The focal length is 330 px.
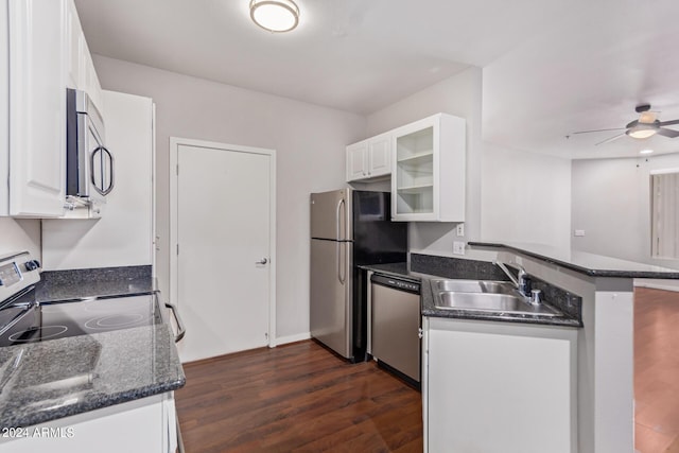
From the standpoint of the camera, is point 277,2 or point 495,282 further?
point 495,282

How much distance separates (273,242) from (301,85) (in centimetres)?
158

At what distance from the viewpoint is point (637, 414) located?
217 centimetres

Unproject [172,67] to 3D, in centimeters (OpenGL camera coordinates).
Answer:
(-144, 137, -282)

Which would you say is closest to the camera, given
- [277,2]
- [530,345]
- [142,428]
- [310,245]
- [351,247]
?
[142,428]

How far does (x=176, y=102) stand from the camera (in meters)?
2.95

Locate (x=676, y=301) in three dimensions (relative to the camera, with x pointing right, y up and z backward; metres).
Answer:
(4.88, -1.09, -4.75)

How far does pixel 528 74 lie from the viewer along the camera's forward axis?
298cm

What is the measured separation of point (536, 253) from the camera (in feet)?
5.93

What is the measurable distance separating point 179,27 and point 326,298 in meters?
2.57

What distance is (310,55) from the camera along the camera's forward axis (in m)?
2.63

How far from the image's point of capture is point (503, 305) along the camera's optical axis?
2021 mm

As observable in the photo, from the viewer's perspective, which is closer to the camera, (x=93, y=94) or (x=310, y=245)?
(x=93, y=94)

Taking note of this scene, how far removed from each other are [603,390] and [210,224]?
116 inches

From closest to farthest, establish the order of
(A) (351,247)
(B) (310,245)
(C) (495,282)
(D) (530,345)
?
(D) (530,345), (C) (495,282), (A) (351,247), (B) (310,245)

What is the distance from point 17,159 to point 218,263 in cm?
247

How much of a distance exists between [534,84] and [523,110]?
2.89 feet

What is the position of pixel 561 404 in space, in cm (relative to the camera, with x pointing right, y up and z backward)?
(97, -77, -142)

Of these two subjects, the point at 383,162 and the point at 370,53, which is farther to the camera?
the point at 383,162

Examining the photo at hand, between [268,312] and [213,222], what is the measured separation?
3.51ft

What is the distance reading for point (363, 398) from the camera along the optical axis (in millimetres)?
2416

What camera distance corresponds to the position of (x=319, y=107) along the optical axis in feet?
12.2

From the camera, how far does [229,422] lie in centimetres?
212
